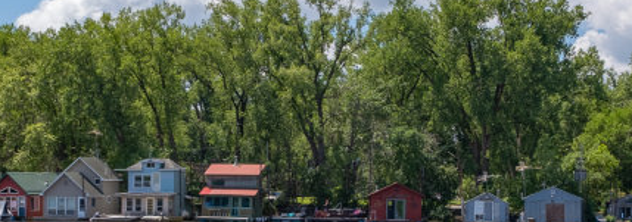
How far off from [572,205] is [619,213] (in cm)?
502

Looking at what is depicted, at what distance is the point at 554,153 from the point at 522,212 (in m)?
5.75

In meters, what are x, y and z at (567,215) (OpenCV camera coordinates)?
(20.16, 8.37, 76.00)

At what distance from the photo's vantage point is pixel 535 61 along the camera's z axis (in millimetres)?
79367

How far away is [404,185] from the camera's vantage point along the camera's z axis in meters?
79.9

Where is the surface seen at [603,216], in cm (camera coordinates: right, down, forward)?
(2397, 885, 7926)

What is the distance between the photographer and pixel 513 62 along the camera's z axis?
7968cm

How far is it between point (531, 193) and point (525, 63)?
10.9m

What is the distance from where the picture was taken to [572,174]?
79172 mm

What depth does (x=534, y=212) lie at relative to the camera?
76.9 meters

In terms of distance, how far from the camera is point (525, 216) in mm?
77312

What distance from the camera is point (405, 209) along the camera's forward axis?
3142 inches

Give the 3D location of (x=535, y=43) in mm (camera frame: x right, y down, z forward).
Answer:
(18387, -5679, 79484)

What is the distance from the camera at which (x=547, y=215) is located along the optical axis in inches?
3012

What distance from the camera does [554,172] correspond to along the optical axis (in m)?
78.1
